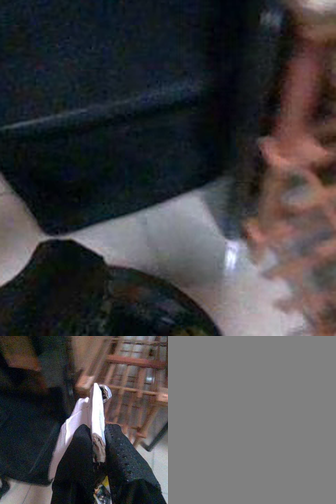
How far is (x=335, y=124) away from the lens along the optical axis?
1.619ft

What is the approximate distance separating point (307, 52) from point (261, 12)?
0.05m

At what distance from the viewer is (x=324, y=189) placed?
46.9 cm

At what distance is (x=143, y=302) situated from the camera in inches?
20.19

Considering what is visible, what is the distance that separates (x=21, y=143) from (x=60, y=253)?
50.9 cm

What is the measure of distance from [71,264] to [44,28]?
0.56 m

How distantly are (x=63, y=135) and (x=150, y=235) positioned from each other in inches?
9.26

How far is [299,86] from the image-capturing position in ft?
1.35

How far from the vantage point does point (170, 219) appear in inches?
30.99

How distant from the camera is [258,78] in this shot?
1.507ft

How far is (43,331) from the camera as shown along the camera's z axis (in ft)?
0.26

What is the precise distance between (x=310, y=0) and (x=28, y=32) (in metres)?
0.37

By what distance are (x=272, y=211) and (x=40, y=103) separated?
0.857 ft

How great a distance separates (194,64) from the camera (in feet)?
1.91

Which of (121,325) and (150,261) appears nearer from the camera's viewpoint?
(121,325)

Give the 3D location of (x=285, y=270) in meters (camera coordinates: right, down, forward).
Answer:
(0.153, 0.132, 0.716)

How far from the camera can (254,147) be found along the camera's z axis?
542mm

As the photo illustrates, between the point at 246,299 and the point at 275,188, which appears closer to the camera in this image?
the point at 275,188

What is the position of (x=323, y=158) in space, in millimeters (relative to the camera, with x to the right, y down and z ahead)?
(136, -9, 484)

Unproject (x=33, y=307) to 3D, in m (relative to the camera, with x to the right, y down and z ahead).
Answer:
(-0.018, 0.019, 0.079)
